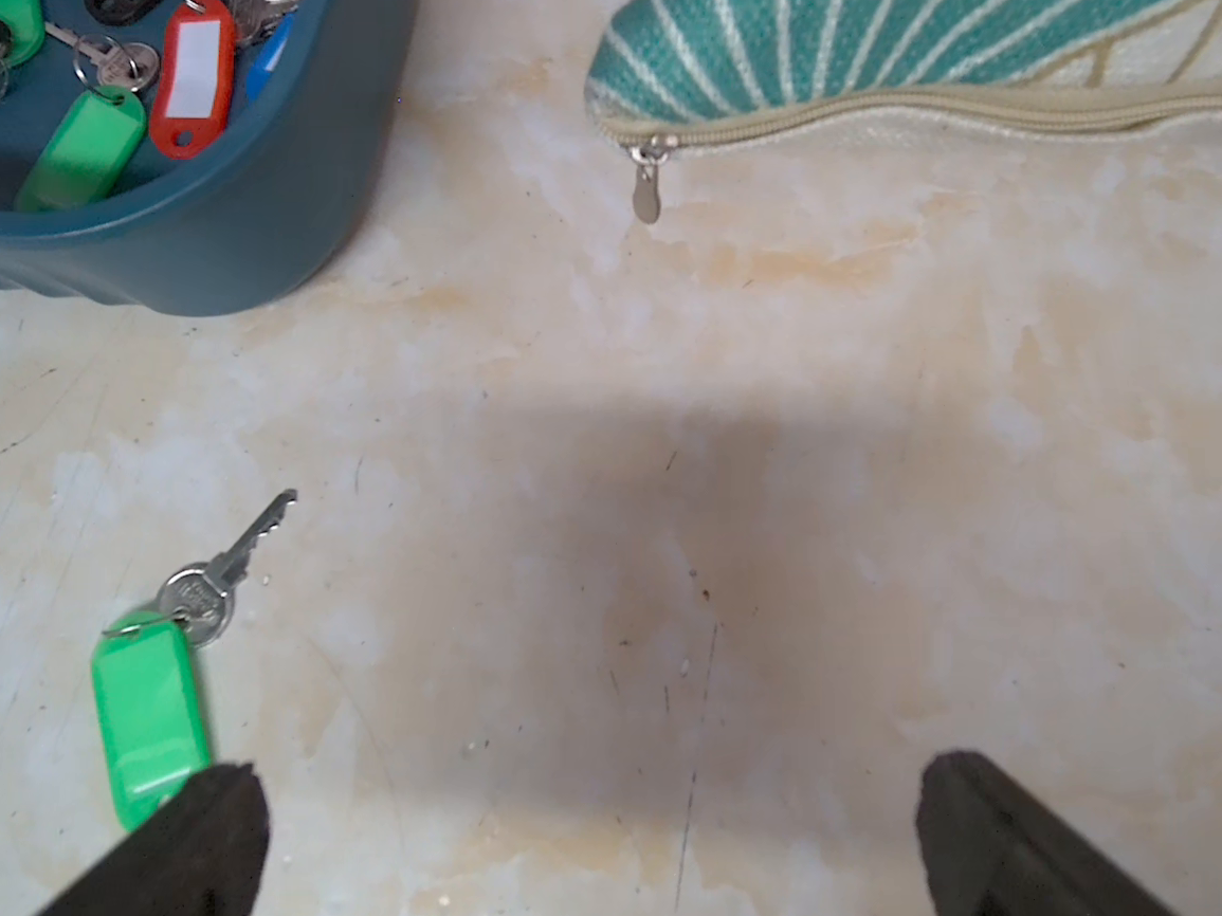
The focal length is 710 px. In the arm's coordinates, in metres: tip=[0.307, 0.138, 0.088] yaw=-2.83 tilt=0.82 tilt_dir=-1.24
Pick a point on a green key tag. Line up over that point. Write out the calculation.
Green key tag: pixel (103, 128)
Going straight down, the gripper lands at: (596, 763)
Error right in the picture ≈ -0.146 m
Error up in the picture ≈ 0.159 m
Picture right, in the arm's axes = (cos(yaw), sin(yaw)) = (cos(-2.83), sin(-2.83)) = (-0.952, -0.307)
Picture up, in the arm's axes = (-sin(yaw), cos(yaw)) = (0.307, -0.952)
Move = error right × picture right + error up × picture up = -0.146 × (-0.952, -0.307) + 0.159 × (0.307, -0.952) = (0.188, -0.107) m
Target = tip + move = (0.307, 0.138) + (0.188, -0.107) = (0.495, 0.031) m
Distance to move = √(0.188² + (-0.107)²) = 0.216 m
Lined up already (within 0.02 m)? 0.216 ≥ 0.02, so no
